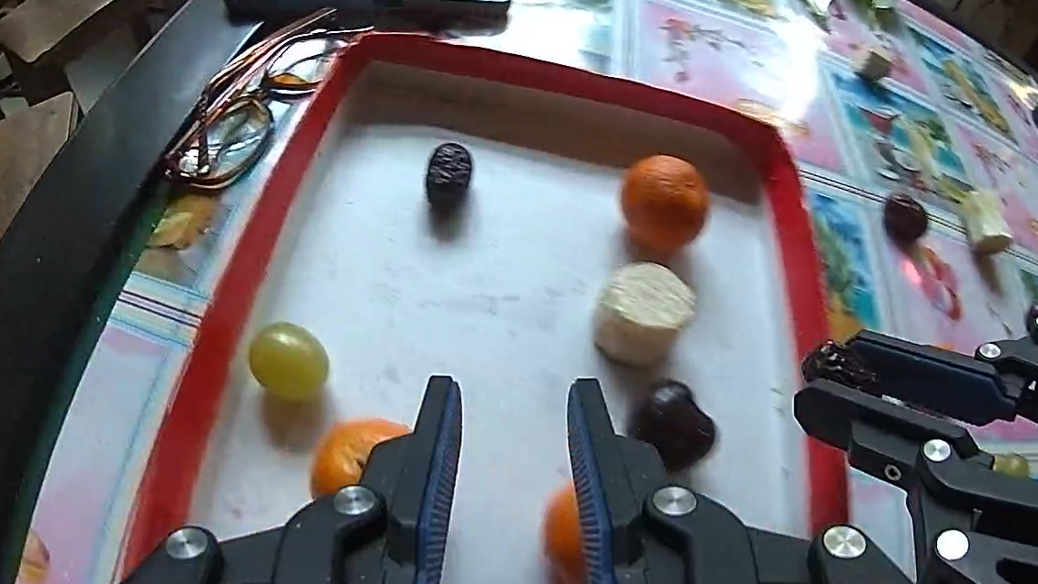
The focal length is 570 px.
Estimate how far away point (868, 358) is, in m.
0.143
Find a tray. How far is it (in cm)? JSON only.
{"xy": [486, 300], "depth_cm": 19.7}
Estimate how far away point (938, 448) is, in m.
0.099
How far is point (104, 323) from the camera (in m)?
0.168
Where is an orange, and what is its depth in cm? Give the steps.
Pixel: (665, 196)
Opposite edges: (622, 204), (708, 204)
Span in the image = 708 − 622 = 86 px
Real span ≈ 3.2 cm
Depth = focal length × real span ÷ span in the image = 570 × 3.2 ÷ 86 = 21.2 cm
